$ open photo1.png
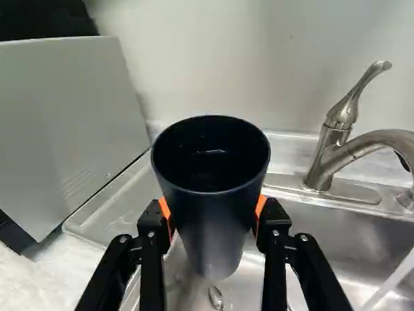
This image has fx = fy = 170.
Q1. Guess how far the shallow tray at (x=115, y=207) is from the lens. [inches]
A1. approximately 15.0 inches

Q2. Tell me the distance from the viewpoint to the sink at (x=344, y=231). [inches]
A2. approximately 14.0 inches

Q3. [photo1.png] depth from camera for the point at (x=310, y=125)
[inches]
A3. approximately 16.5 inches

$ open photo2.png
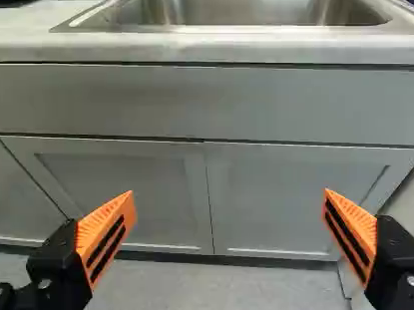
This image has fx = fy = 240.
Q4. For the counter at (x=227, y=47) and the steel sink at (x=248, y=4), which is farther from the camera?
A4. the steel sink

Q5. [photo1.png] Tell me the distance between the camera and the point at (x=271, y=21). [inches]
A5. approximately 13.4 inches

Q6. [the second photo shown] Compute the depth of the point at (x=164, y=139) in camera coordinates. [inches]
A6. approximately 20.2 inches

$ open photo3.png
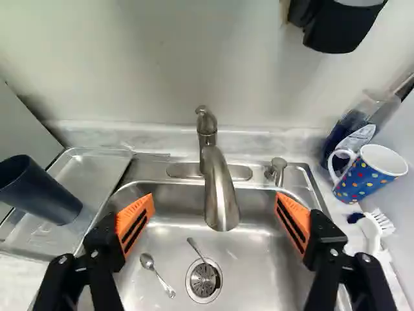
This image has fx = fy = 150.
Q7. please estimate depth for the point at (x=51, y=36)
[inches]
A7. approximately 12.8 inches

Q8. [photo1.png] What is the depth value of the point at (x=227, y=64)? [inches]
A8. approximately 16.2 inches

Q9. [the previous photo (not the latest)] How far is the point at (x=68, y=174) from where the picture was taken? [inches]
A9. approximately 25.2 inches

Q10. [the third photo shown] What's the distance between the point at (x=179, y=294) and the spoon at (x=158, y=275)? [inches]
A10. approximately 3.3 inches

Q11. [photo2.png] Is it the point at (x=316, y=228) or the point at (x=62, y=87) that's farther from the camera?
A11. the point at (x=316, y=228)

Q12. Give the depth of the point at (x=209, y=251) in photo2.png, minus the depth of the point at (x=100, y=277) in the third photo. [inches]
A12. 32.4 inches

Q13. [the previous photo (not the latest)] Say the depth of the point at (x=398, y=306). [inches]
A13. approximately 3.6 inches

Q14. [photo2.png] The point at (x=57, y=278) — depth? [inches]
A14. approximately 4.5 inches

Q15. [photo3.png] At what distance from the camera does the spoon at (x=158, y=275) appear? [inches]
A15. approximately 18.9 inches

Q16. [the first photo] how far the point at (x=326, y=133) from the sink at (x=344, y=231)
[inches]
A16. approximately 9.3 inches

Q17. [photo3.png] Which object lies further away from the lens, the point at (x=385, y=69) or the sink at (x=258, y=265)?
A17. the sink at (x=258, y=265)

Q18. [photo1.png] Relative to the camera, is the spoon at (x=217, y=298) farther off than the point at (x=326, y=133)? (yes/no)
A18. yes

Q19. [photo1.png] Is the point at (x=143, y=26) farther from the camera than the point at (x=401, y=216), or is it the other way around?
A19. the point at (x=143, y=26)

